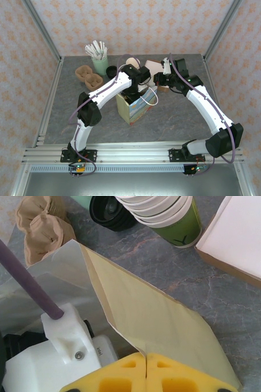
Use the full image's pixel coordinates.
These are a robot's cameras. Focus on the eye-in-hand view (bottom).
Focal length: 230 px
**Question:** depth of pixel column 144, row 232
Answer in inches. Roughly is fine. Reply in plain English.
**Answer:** Pixel column 144, row 232 lies at roughly 17 inches from the camera.

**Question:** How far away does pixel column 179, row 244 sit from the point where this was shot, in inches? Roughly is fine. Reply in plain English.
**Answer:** The depth of pixel column 179, row 244 is 14 inches.

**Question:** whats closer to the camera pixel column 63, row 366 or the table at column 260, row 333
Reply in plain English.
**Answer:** Looking at pixel column 63, row 366 and the table at column 260, row 333, the camera sits closer to pixel column 63, row 366.

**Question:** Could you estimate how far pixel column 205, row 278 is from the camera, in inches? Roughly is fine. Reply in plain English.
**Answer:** The camera depth at pixel column 205, row 278 is 14 inches.

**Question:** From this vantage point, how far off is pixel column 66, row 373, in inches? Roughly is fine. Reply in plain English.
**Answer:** Pixel column 66, row 373 sits 6 inches from the camera.

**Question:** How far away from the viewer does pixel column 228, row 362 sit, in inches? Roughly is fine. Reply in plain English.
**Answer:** The picture puts pixel column 228, row 362 at a depth of 12 inches.

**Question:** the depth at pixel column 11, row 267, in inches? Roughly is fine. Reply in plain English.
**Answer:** In this image, the depth of pixel column 11, row 267 is roughly 5 inches.

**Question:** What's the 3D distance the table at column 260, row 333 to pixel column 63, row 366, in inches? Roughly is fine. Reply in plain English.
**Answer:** The vector from the table at column 260, row 333 to pixel column 63, row 366 has a length of 10 inches.

